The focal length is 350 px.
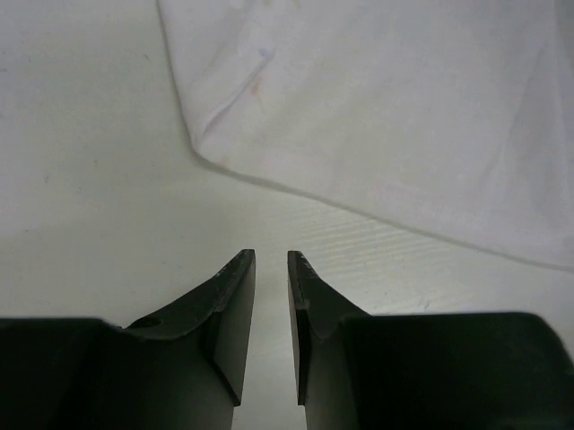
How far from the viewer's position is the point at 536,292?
22.9cm

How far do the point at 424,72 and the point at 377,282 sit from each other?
14.0cm

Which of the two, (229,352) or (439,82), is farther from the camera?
(439,82)

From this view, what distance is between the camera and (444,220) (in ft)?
0.737

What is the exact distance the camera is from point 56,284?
20.5cm

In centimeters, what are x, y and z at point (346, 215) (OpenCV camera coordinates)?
(4.2, -0.3, 22.0)

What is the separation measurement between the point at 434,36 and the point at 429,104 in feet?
0.150

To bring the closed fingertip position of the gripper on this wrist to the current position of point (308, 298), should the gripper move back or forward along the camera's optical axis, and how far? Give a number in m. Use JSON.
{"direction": "back", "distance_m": 0.058}

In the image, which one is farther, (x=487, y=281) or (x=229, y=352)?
(x=487, y=281)

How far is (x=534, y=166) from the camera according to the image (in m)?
0.231

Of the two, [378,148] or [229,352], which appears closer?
[229,352]

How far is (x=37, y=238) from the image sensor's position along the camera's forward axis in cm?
20.5

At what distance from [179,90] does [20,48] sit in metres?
0.097

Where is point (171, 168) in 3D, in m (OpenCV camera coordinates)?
(-0.066, -0.031, 0.212)

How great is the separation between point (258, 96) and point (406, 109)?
9.5 cm

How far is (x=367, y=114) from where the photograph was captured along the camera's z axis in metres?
0.222

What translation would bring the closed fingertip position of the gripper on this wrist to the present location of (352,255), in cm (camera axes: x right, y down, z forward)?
(5.0, 0.6, 7.0)

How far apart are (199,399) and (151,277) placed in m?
0.153

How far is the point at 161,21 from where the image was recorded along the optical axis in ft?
0.702

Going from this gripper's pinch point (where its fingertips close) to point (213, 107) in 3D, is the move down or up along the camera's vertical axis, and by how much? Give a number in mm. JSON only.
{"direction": "up", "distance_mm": 86}

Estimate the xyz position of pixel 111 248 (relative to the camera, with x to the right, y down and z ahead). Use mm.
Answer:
(-101, 17, 208)

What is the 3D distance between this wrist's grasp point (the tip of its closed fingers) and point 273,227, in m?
0.067

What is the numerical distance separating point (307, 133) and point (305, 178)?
2.9cm

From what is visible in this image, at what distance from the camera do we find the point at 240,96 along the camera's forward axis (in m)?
0.216

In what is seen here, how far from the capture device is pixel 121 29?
0.212 metres
